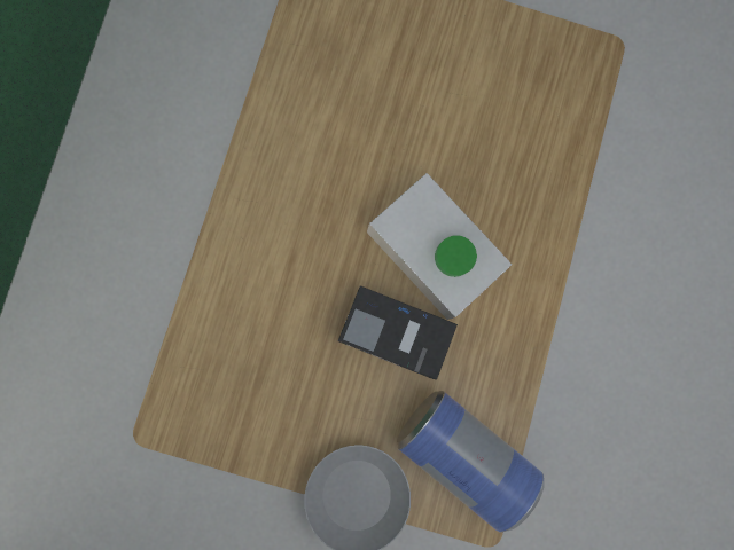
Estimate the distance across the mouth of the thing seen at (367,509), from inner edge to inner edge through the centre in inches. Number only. 4
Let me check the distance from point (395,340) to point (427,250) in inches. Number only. 3
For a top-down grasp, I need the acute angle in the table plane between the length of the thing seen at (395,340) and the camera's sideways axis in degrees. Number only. 22
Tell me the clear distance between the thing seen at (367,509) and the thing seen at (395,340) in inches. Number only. 3
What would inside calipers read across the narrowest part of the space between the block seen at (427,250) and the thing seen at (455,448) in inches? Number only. 3
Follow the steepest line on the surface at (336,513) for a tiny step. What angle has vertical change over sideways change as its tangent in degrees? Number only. 1
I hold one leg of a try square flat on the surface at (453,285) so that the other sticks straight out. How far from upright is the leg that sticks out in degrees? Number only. 0
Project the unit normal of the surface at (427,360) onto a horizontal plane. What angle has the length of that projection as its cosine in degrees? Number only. 90
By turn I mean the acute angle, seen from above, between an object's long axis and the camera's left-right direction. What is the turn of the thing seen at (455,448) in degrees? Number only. 39
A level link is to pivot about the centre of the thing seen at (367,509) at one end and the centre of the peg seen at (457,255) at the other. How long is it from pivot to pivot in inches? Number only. 9
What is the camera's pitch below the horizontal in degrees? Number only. 82
